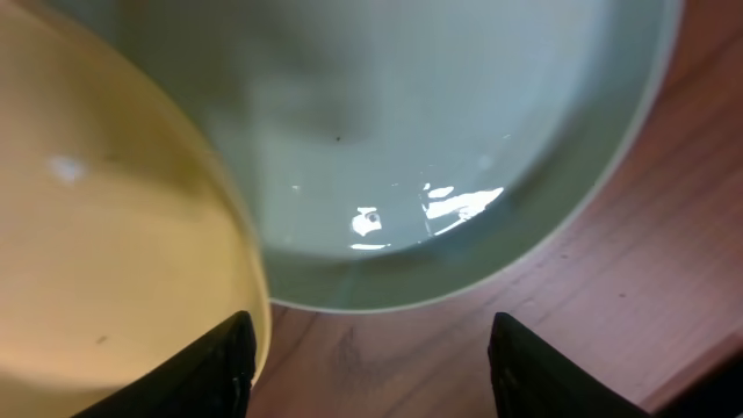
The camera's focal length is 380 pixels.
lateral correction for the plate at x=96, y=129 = 9.4 centimeters left
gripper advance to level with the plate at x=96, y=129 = 5.6 centimeters
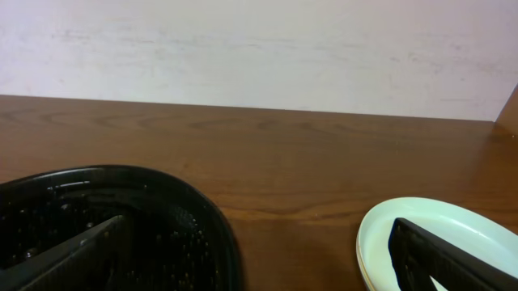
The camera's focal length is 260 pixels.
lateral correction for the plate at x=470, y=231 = 24.5 centimeters right
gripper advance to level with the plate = 16.1 centimeters
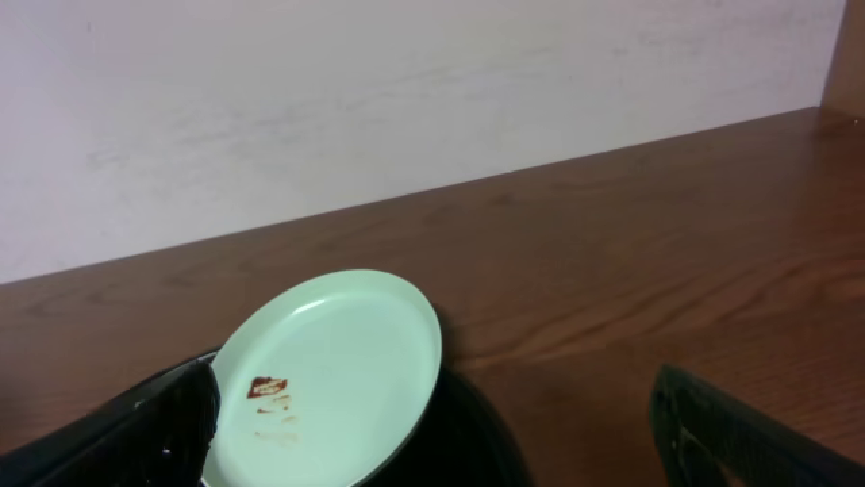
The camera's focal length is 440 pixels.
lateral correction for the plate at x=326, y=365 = 7.6 centimeters left
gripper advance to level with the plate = 18.2 centimeters
